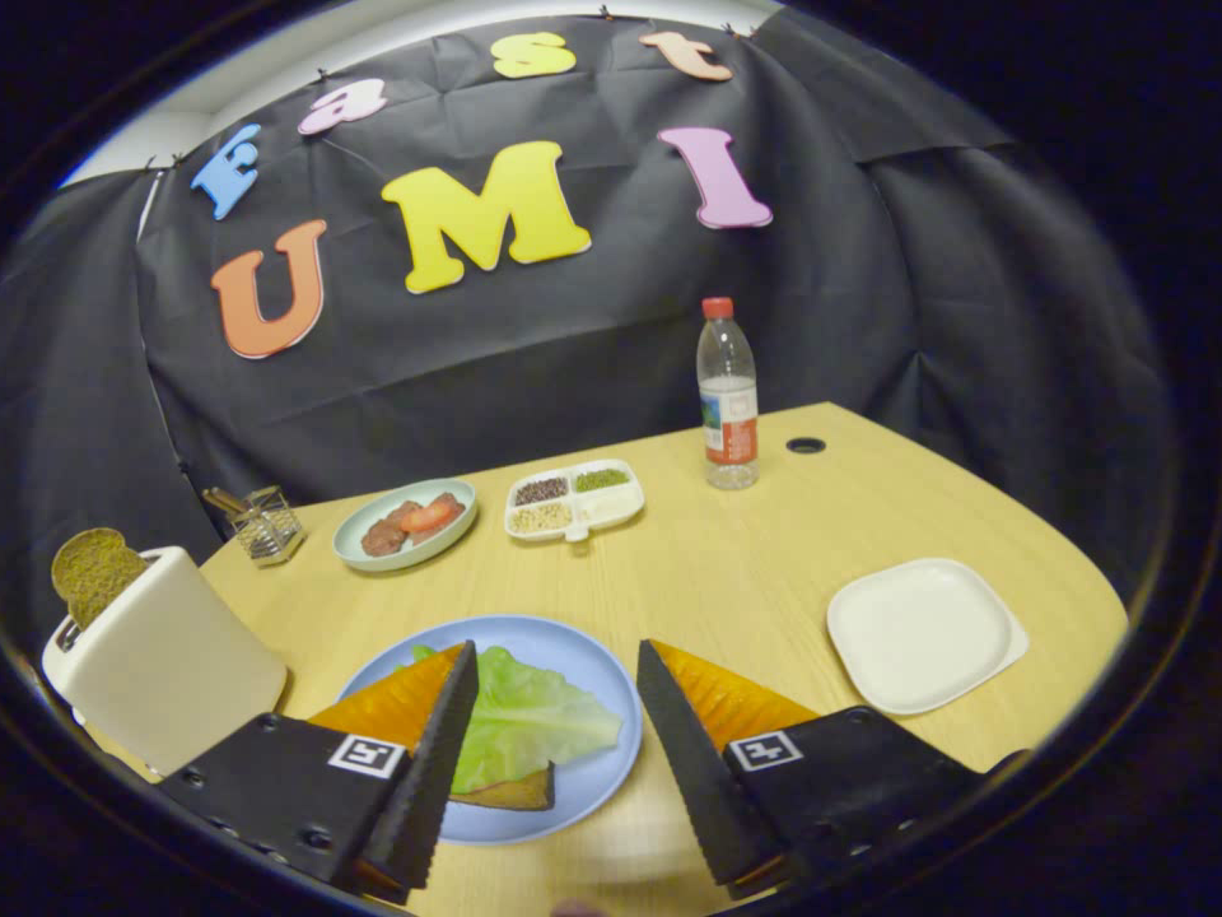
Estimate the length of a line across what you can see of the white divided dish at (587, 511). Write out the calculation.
True size ~ 16.2 cm
Edges: (504, 517), (641, 489)
Size in pixels = sqrt((641 - 504)**2 + (517 - 489)**2) = 140 px
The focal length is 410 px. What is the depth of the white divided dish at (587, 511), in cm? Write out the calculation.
Distance = focal length * true size / size in pixels = 410 * 16.2 / 140 = 47.4 cm
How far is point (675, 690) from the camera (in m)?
0.104
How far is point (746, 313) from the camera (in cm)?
71.1
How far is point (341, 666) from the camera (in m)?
0.269
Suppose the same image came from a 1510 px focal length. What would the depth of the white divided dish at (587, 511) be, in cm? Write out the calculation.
Distance = focal length * true size / size in pixels = 1510 * 16.2 / 140 = 174.7 cm
